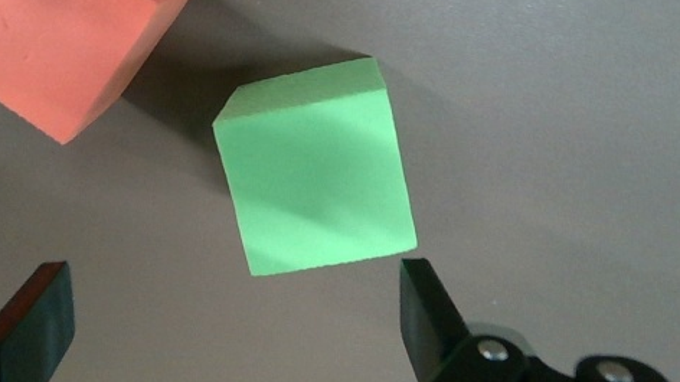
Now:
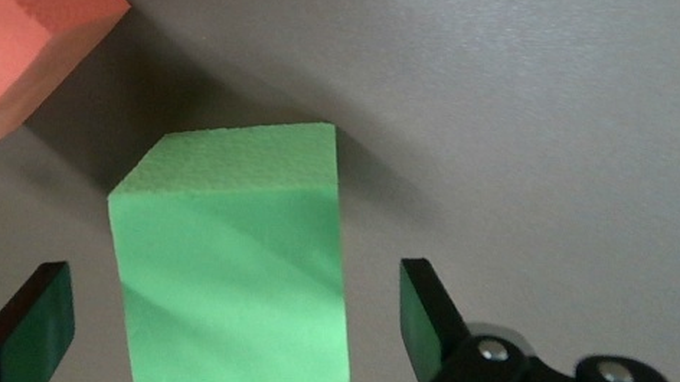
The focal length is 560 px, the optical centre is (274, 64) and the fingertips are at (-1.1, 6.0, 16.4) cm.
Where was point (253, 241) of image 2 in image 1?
[329, 140]
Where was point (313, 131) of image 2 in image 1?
[359, 64]
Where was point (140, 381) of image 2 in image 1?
[254, 267]
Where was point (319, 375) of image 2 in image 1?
[395, 238]
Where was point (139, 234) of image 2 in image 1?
[239, 149]
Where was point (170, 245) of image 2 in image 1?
[265, 154]
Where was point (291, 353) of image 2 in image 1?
[373, 221]
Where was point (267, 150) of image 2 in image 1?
[325, 80]
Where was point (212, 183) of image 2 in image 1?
[290, 104]
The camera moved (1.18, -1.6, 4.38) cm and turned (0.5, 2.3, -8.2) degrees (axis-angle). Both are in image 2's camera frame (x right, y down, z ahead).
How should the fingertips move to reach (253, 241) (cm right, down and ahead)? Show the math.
Same point in image 1: (329, 140)
Lens distortion: small
Without the rotation = (329, 140) rotated by (-0.5, -2.3, 8.2) degrees = (295, 150)
Parallax in y = 150 - 241 = -91 px
Pixels from centre = 150 - 64 = 86 px
Depth = (focal length * move down - pixels from centre * move ahead) / parallax = (560 * (-1.6) - 86 * 4.38) / (-91) = (-896 - 376.68) / (-91) = -1272.68 / (-91) = 14.0 cm
Right of the camera = (x - centre x) * depth / focal length = (253 - 274) * 14.0 / 560 = -0.5 cm
Down from the camera = (y - centre y) * depth / focal length = (241 - 64) * 14.0 / 560 = 4.4 cm
Offset = (right, down, depth) - fingertips = (-0.5, 4.4, 14.0) - (-1.1, 6.0, 16.4) = (0.6, -1.6, -2.4) cm
Between the fingers? maybe
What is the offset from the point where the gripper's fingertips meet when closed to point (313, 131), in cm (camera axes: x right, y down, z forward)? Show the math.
Same point in image 1: (359, 64)
Lens distortion: small
Without the rotation = (359, 64) rotated by (-0.5, -2.3, 8.2) degrees = (335, 79)
Parallax in y = 79 - 131 = -52 px
Pixels from centre = 79 - 64 = 15 px
Depth = (focal length * move down - pixels from centre * move ahead) / parallax = (560 * (-1.6) - 15 * 4.38) / (-52) = (-896 - 65.7) / (-52) = -961.7 / (-52) = 18.5 cm
Right of the camera = (x - centre x) * depth / focal length = (313 - 274) * 18.5 / 560 = 1.3 cm
Down from the camera = (y - centre y) * depth / focal length = (131 - 64) * 18.5 / 560 = 2.2 cm
Offset = (right, down, depth) - fingertips = (1.3, 2.2, 18.5) - (-1.1, 6.0, 16.4) = (2.4, -3.8, 2.1) cm
Between the fingers? no
